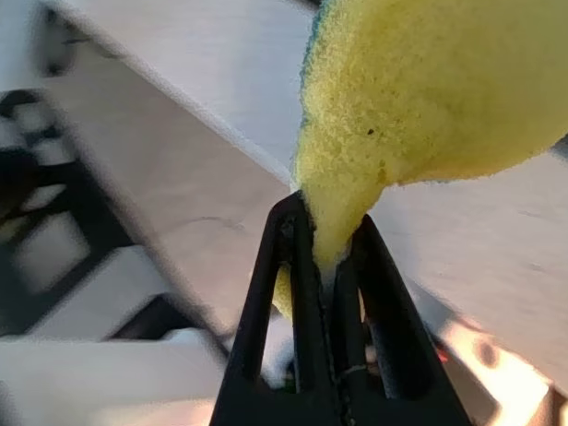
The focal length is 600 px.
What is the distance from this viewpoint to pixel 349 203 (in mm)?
106

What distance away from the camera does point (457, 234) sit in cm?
33.5

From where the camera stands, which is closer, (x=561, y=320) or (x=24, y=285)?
(x=561, y=320)

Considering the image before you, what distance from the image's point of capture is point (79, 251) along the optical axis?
0.51 m

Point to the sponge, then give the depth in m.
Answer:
[444, 65], 0.104 m

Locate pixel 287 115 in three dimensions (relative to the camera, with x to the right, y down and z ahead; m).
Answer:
(0.001, -0.063, 0.389)

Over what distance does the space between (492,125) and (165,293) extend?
1.300 feet

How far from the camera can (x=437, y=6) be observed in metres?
0.10

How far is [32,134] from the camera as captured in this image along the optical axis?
0.56 meters

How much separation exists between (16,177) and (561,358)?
440 millimetres

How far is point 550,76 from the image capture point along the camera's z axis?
0.11m

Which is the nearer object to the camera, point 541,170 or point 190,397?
point 541,170

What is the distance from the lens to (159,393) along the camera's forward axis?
359 mm

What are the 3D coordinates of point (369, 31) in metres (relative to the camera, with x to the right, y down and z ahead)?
(0.014, -0.031, 0.104)

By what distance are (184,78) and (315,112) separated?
345 millimetres

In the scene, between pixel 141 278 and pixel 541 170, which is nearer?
pixel 541 170

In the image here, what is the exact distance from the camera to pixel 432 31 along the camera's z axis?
4.07 inches
